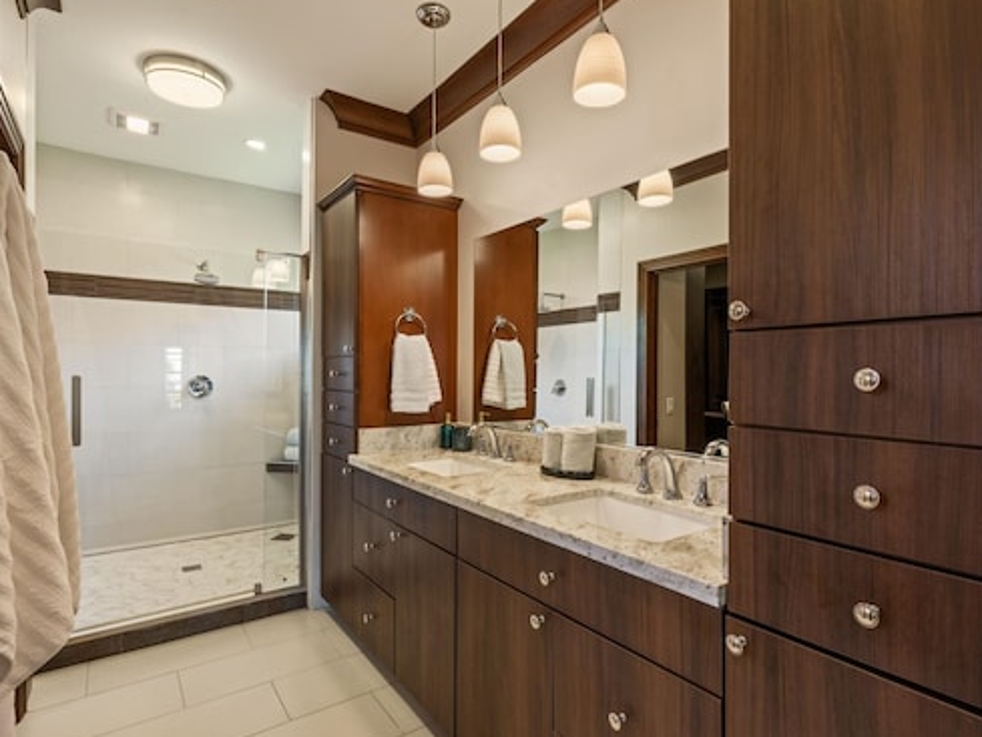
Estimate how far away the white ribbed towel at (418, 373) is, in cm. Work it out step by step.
Edge pixels: (415, 334), (415, 414)
True size ≈ 37.9 cm
Apparent size = 414 - 334 = 80 px
Focal length ≈ 540 px
Distance = focal length · true size / apparent size = 540 · 37.9 / 80 = 255.8 cm
